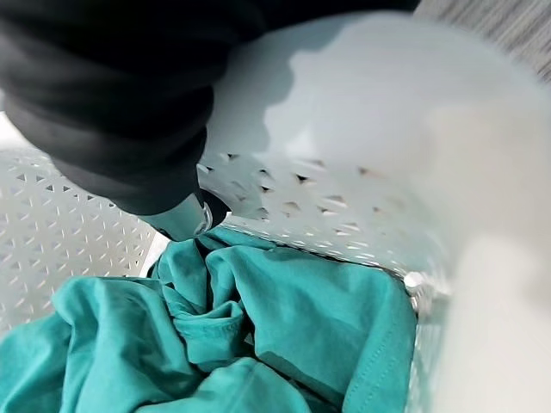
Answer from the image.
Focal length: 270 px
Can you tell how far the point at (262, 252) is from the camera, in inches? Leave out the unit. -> 5.9
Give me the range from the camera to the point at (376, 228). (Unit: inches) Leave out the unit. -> 3.7
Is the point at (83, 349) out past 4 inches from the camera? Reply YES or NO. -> YES.
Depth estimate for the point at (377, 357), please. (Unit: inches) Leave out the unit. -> 4.7
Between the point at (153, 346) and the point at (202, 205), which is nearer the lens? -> point at (202, 205)
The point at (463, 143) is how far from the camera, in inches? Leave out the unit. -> 2.1
